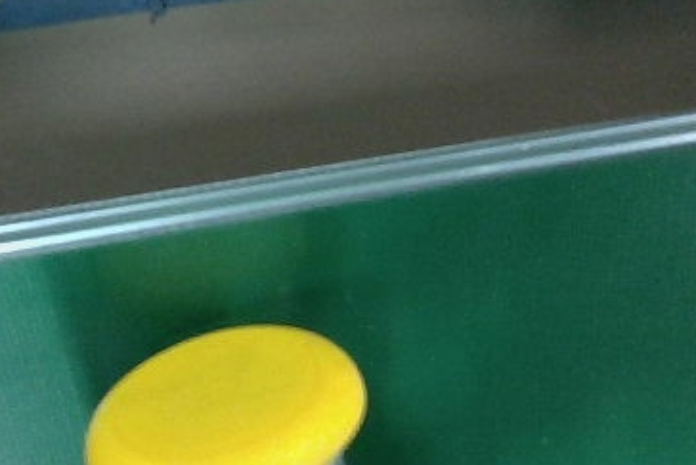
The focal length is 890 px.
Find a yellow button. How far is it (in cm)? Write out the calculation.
Location: (230, 420)
Endpoints: (87, 453), (364, 398)
Size in pixels = sqrt((364 - 87)^2 + (453 - 398)^2) = 282 px
Actual size: about 4.2 cm
Distance from the camera = focal length * actual size / size in pixels = 890 * 4.2 / 282 = 13.3 cm
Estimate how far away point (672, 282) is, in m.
0.147
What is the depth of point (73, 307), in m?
0.143
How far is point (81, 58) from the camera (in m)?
0.198
